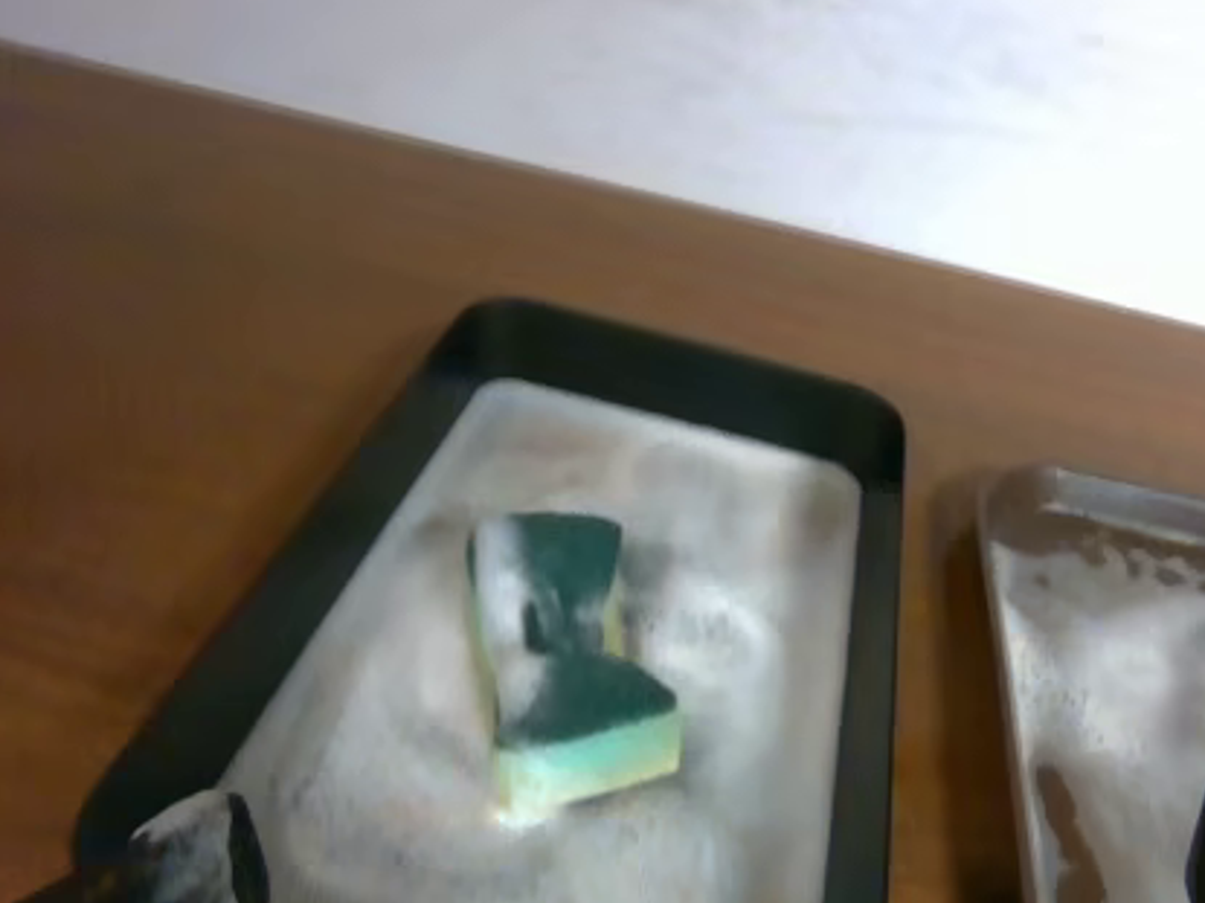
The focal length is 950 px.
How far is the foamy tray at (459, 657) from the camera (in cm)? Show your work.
Real size ≈ 20.6 cm
Edges: (212, 640), (893, 687)
Size in the image = √((893 − 212)² + (687 − 640)²) = 683 px
Depth = focal length × real size / size in the image = 950 × 20.6 / 683 = 28.7 cm
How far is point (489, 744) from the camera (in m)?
0.29
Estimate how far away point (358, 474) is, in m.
0.33
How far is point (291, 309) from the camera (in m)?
0.44
